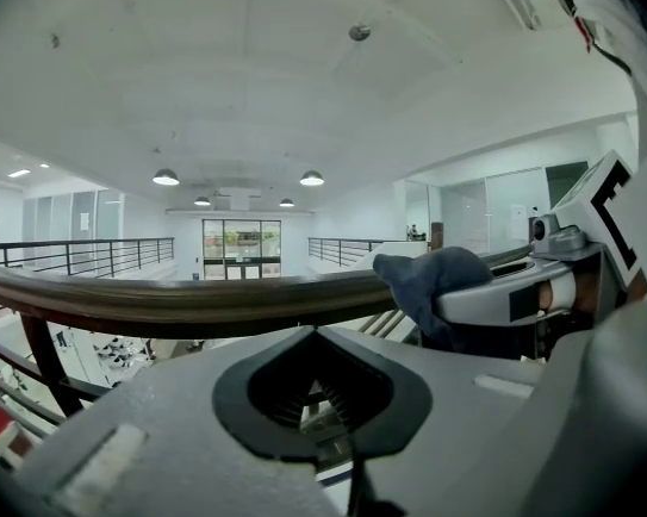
Along the camera's viewing axis, the point at <234, 242> is 707 centimeters out.
Along the camera's viewing axis, the point at <302, 86> is 220 centimeters out.
Along the camera's viewing axis, the point at <399, 87> is 217 centimeters out.
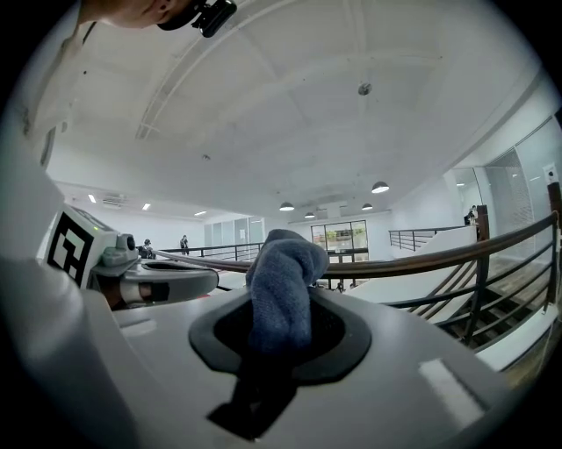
Along the camera's viewing axis, the point at <396, 164> is 364 centimeters out.
Along the camera's viewing axis, the point at <361, 186> is 534 centimeters out.
Along the camera's viewing axis, the point at <202, 197> is 331 centimeters out.
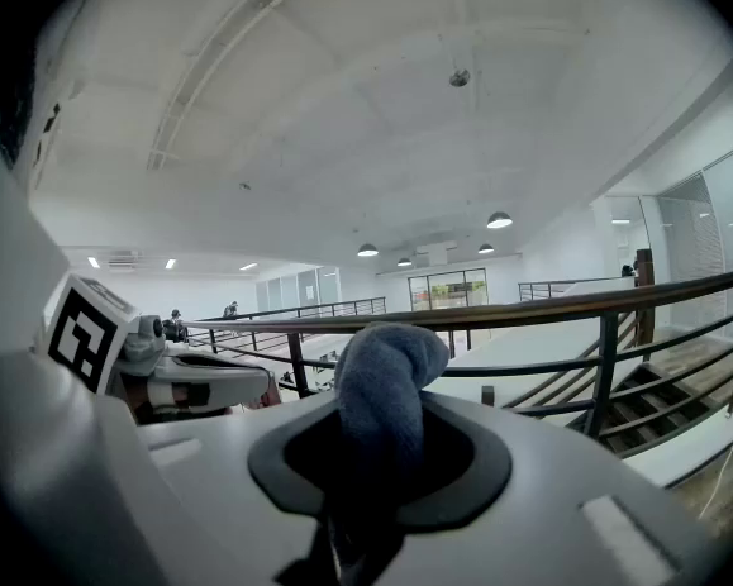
Along the camera's viewing axis, the handrail at <546, 310> is 44 centimeters out.
Along the camera's viewing axis, the point at <241, 163> is 252 centimeters out.
Along the camera's viewing axis, the point at <539, 171> is 246 centimeters out.
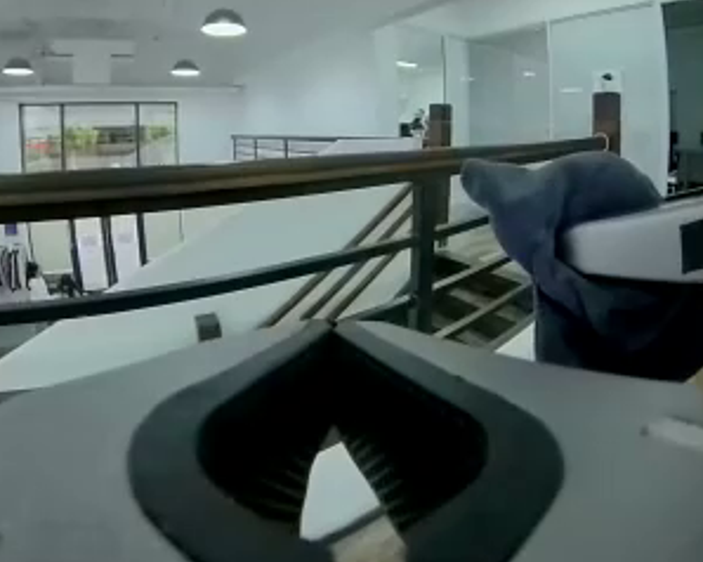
Along the camera's viewing axis, the point at <324, 218> is 243 centimeters out.
Along the camera's viewing axis, the point at <64, 109> is 535 centimeters out.
Along the camera's viewing axis, the point at <218, 301> is 221 centimeters out.
